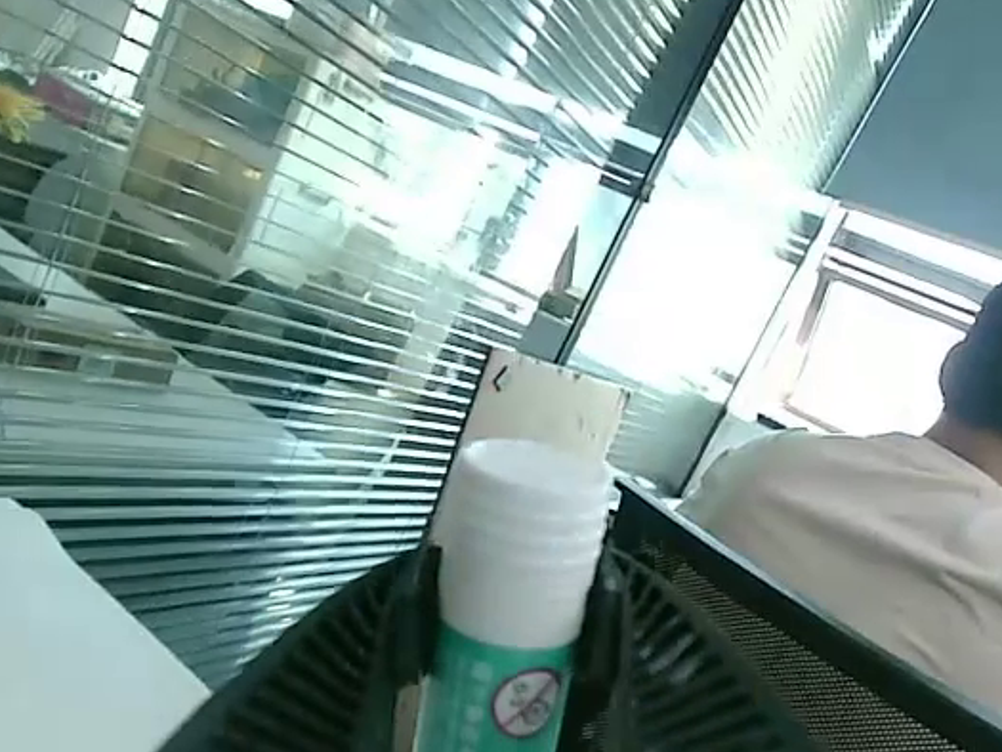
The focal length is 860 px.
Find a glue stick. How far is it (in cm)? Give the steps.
Location: (520, 537)
Endpoints: (433, 662), (568, 680)
Size in pixels = sqrt((568 - 433)^2 + (680 - 662)^2) = 136 px
Actual size: about 2.0 cm
Distance = focal length * actual size / size in pixels = 860 * 2.0 / 136 = 12.6 cm
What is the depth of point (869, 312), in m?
1.86
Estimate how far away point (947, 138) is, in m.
1.55
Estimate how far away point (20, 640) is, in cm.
52.2
